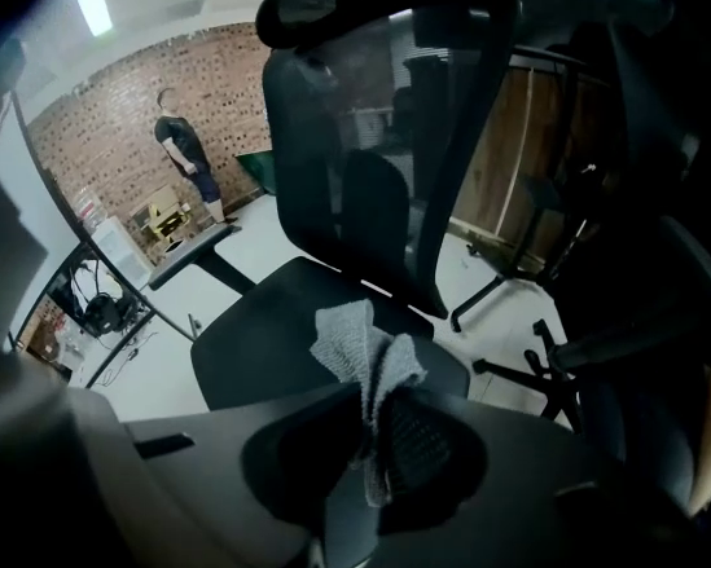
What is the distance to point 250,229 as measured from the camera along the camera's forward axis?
1.917m

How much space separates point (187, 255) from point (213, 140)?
2582 millimetres

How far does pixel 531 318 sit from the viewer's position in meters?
0.754

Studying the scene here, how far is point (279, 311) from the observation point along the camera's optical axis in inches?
18.79

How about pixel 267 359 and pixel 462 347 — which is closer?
pixel 267 359

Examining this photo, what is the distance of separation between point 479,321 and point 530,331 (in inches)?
10.47

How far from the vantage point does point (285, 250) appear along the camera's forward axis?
1.589 m

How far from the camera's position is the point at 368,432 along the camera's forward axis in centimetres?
8.9

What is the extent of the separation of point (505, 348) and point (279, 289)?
0.929 m

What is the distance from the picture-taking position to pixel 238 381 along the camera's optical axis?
37.2 cm

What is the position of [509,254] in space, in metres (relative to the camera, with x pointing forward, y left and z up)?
(0.876, -0.830, 0.166)

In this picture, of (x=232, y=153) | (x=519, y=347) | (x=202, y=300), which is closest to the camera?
(x=519, y=347)

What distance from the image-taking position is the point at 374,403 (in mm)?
91

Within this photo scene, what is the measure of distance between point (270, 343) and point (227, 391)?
0.477 ft

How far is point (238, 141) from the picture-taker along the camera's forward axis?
2.006 metres

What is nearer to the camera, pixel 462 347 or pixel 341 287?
pixel 341 287

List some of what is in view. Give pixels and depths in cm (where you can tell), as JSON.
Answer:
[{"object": "grey cloth", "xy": [369, 346]}, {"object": "seat", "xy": [285, 334], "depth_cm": 43.3}]

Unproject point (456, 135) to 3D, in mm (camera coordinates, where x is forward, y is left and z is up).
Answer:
(179, -115, 175)
